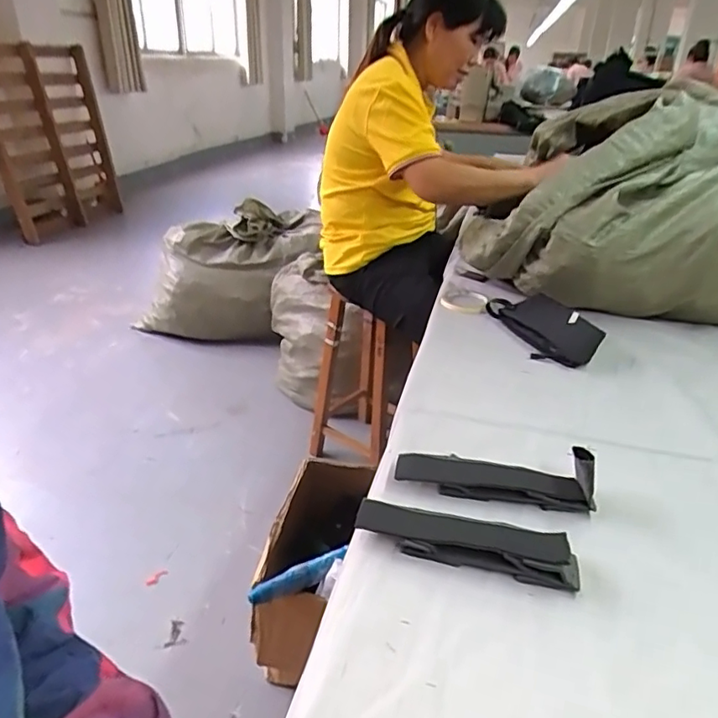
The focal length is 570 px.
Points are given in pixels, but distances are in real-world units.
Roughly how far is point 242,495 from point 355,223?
0.828 metres

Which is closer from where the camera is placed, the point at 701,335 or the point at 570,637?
the point at 570,637

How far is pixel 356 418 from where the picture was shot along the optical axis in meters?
1.950

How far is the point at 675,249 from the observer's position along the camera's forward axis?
936 millimetres

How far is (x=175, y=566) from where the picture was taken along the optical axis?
1417mm

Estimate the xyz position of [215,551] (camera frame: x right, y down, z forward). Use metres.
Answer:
(-0.367, 0.491, 1.449)

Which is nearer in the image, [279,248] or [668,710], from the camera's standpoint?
[668,710]

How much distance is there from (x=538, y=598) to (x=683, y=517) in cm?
21.2

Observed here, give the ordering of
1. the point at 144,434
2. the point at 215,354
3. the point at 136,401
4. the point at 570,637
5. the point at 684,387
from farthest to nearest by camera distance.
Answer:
the point at 215,354, the point at 136,401, the point at 144,434, the point at 684,387, the point at 570,637

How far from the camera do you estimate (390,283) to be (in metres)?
1.264

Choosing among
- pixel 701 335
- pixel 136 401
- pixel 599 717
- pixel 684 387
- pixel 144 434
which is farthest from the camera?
pixel 136 401

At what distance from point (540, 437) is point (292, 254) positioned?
6.107 ft

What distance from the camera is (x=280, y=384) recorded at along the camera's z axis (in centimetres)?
209.6

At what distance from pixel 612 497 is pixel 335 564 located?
549 mm

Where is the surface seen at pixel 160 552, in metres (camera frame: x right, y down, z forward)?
(-0.508, 0.495, 1.456)

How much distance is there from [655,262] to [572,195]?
0.593ft

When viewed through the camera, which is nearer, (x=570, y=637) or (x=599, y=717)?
(x=599, y=717)

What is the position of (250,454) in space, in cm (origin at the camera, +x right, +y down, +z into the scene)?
(-34.5, 30.3, 180.7)

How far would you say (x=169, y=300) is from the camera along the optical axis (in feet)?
7.914

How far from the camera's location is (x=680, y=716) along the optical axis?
0.386 metres

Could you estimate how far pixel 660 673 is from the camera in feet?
1.355

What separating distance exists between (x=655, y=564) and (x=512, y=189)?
89.0cm

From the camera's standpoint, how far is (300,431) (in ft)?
6.365
